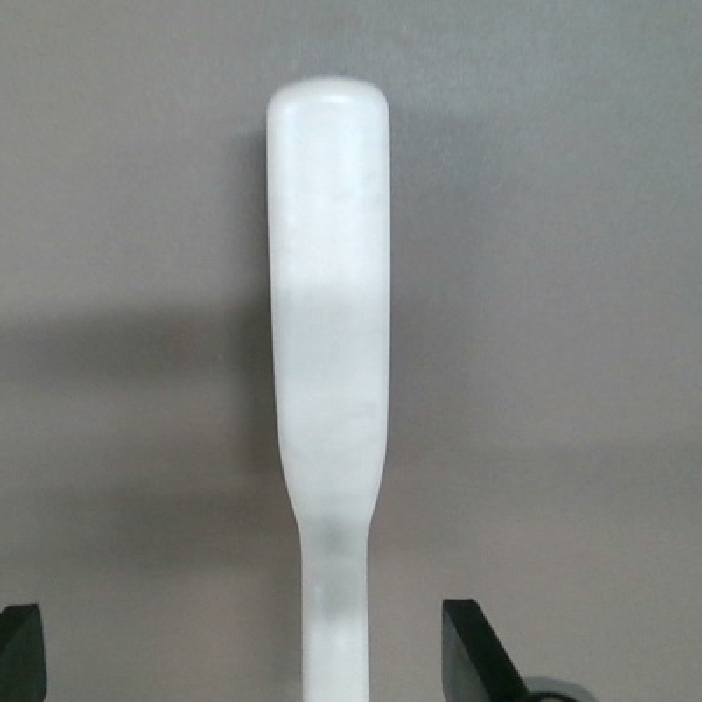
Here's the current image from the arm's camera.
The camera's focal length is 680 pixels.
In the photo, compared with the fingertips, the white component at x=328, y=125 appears higher.
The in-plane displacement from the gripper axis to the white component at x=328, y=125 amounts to 2.3 cm right and 12.8 cm up.
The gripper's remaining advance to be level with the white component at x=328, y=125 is 5.5 cm.
